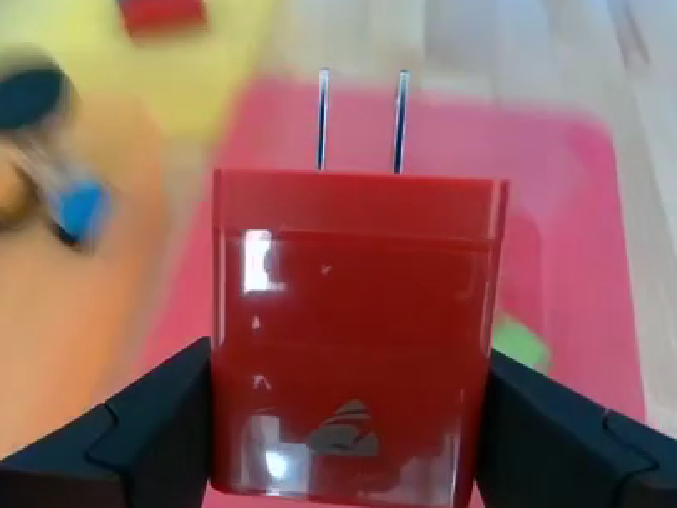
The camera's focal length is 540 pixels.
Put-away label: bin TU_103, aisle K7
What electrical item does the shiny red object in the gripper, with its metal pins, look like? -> Plug
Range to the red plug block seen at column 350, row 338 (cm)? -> 8.4
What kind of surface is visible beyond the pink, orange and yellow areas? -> A pale wooden surface
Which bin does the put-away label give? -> Bin TU_103
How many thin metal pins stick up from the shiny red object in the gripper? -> There are two metal pins.
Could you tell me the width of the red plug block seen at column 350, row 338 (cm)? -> 4.4
